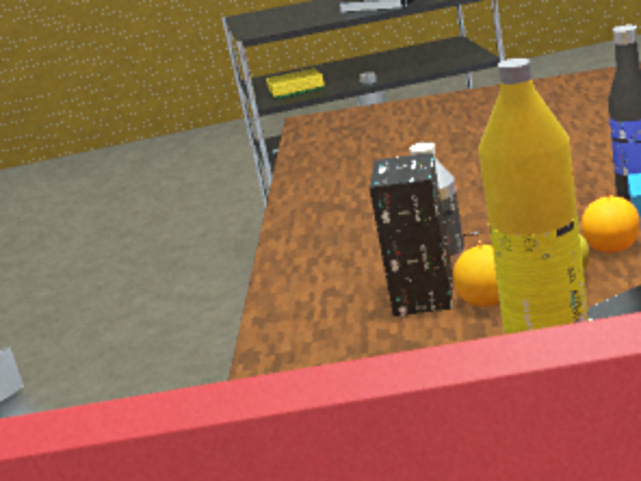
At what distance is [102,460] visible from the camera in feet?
0.892

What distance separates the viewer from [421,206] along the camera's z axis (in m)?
1.260

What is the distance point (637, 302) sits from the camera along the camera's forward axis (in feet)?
3.971

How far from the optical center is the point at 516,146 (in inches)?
40.96

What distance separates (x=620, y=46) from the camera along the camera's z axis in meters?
1.429

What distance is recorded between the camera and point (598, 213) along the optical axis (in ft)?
4.371

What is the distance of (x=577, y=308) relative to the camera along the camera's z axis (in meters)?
1.106

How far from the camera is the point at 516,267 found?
1.087 meters

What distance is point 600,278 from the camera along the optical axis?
4.269 feet
